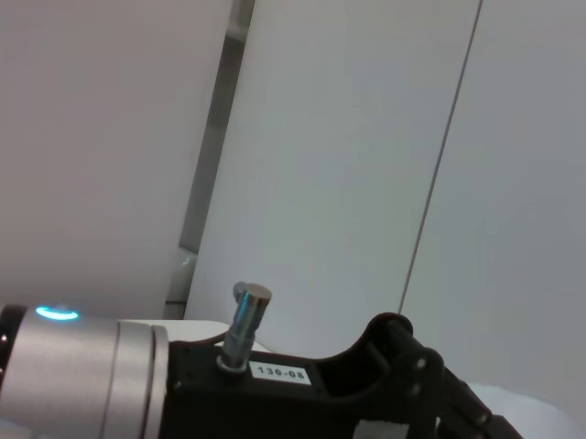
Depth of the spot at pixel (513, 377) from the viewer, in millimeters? 501
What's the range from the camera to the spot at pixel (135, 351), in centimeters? 14.0
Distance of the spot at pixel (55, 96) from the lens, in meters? 0.678
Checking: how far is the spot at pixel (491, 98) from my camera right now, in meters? 0.528
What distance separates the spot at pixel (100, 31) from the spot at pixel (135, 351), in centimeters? 63.9
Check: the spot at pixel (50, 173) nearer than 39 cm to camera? No.
